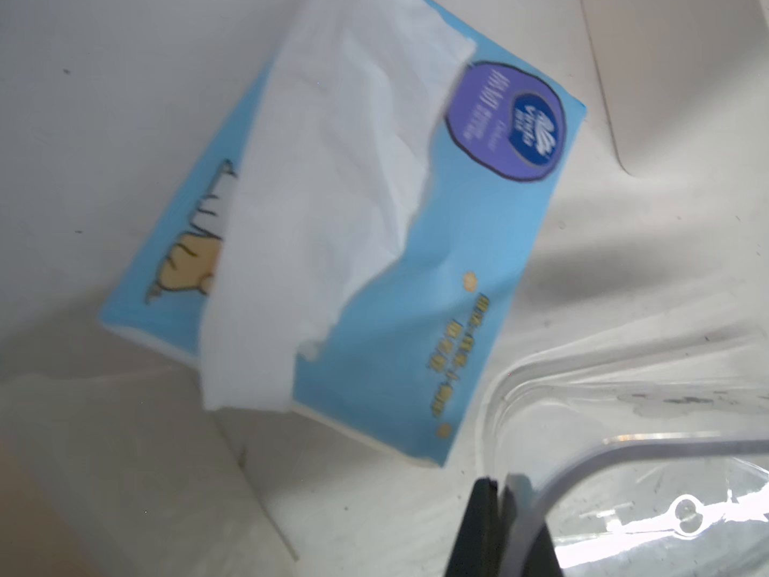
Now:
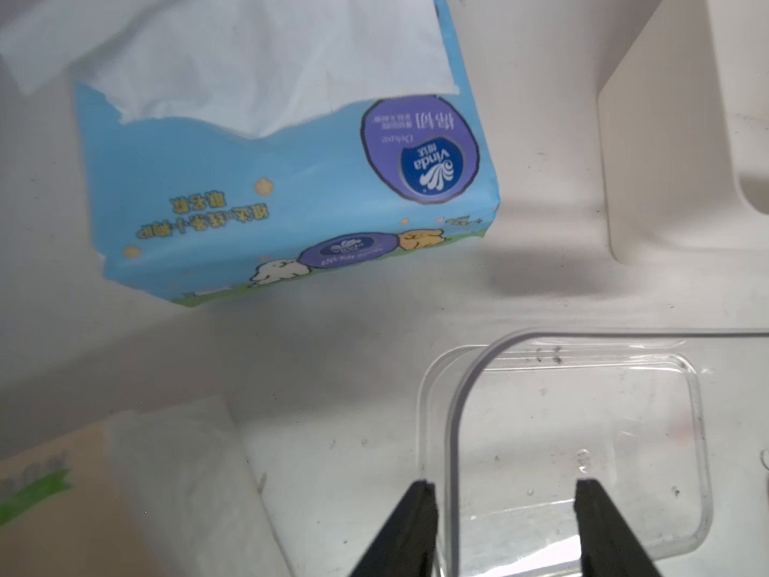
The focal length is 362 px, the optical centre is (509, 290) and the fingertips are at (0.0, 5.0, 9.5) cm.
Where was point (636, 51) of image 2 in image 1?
out of view
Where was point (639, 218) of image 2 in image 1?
[648, 114]
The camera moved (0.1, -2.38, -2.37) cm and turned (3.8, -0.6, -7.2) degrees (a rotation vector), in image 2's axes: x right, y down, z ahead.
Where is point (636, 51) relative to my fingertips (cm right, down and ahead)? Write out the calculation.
Same point in image 1: out of view, so can't triangulate
Estimated depth ≈ 20.5 cm
Right of the camera ≈ 7.2 cm
Down from the camera ≈ -12.7 cm
From the fingertips = (right, down, depth) - fingertips = (7.2, -12.7, 20.5) - (0.0, 5.0, 9.5) = (7.2, -17.7, 11.0) cm
Would closing now pinch that exact spot? no
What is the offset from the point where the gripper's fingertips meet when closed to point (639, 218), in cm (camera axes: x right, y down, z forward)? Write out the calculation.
Same point in image 1: (648, 114)
Lens distortion: small
With the camera's turn undone = (648, 114) rotated by (-3.8, 0.6, 7.2) degrees = (667, 160)
Disparity in y = 160 - 218 = -58 px
Pixels from centre = 160 - 290 = -130 px
Depth = (focal length · move down - pixels from centre · move ahead) / disparity = (362 · (-2.38) - (-130) · (-2.37)) / (-58) = (-861.56 - 308.1) / (-58) = -1169.66 / (-58) = 20.2 cm
Right of the camera ≈ 7.3 cm
Down from the camera ≈ -3.8 cm
From the fingertips = (right, down, depth) - fingertips = (7.3, -3.8, 20.2) - (0.0, 5.0, 9.5) = (7.3, -8.8, 10.7) cm
Would closing now pinch that exact spot? no
